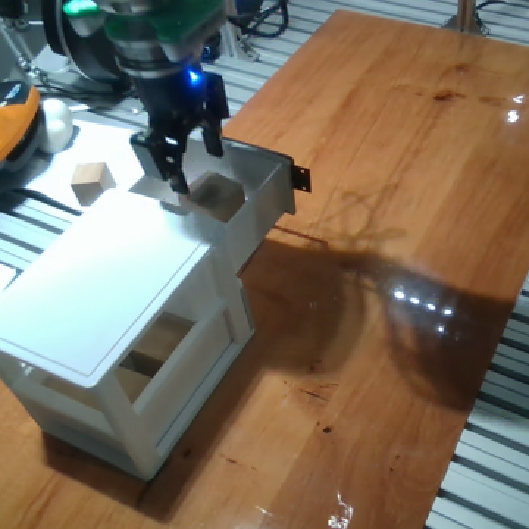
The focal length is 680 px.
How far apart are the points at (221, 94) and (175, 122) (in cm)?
8.1
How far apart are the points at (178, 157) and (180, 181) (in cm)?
3.3
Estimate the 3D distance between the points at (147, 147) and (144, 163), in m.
0.038
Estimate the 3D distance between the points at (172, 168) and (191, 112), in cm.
6.7
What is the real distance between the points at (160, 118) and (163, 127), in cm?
1.1
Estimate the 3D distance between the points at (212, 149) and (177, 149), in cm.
9.3
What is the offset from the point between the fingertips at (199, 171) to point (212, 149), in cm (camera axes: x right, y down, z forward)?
1.3, -3.0, 1.3
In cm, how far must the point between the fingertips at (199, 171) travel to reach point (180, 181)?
4.7
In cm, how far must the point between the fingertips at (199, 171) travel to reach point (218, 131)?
5.4
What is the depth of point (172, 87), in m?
0.703
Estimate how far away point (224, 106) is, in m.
0.820
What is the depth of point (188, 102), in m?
0.725
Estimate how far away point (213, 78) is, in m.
0.790
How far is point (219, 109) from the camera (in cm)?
81.9
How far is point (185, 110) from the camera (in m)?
0.762
